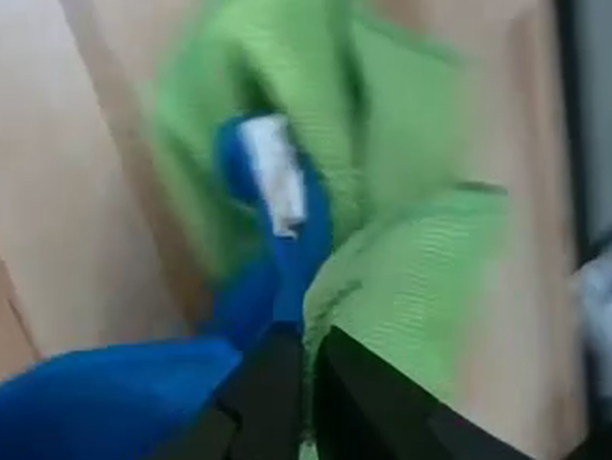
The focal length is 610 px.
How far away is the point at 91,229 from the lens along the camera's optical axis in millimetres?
181

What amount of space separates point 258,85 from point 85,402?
0.082 metres

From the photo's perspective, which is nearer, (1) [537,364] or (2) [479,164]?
(2) [479,164]

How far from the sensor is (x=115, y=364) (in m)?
0.128

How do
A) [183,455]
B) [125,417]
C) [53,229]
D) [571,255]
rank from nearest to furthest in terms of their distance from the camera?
[183,455] → [125,417] → [53,229] → [571,255]

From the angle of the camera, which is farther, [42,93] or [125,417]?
[42,93]

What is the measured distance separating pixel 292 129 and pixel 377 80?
28mm

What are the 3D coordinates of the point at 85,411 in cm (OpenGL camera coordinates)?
(-4.7, -3.9, -12.5)

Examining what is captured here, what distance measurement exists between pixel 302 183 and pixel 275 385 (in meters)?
0.061

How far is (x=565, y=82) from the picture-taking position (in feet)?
0.913

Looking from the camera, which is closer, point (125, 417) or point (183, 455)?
point (183, 455)

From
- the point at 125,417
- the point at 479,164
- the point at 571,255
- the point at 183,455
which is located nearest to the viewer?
the point at 183,455

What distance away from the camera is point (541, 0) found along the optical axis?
0.258m

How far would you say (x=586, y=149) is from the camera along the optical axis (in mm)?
298

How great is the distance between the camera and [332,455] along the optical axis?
0.278ft

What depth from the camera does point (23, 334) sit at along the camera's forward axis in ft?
0.581

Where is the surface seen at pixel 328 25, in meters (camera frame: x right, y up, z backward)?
(0.005, 0.049, -0.148)

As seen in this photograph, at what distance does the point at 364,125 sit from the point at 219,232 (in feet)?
0.216

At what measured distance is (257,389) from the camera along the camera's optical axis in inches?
3.04

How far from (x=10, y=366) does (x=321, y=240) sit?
11.3 centimetres

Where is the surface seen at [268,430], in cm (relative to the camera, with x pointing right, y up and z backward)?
(-0.4, -2.2, -6.6)

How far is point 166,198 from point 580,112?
0.659 ft

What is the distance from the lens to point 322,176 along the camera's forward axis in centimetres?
13.6
